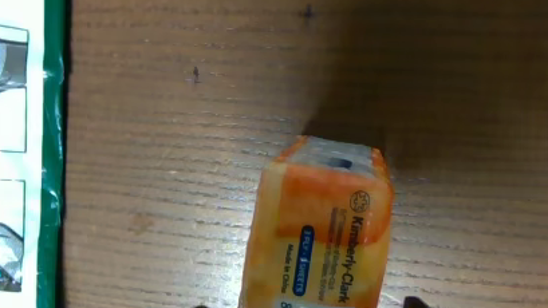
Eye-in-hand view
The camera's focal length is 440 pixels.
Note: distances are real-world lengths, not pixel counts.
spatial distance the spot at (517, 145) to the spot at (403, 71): 0.039 m.
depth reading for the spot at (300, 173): 0.083 m.
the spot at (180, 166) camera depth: 0.141 m.
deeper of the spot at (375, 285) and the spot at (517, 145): The spot at (517, 145).
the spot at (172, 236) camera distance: 0.145 m.
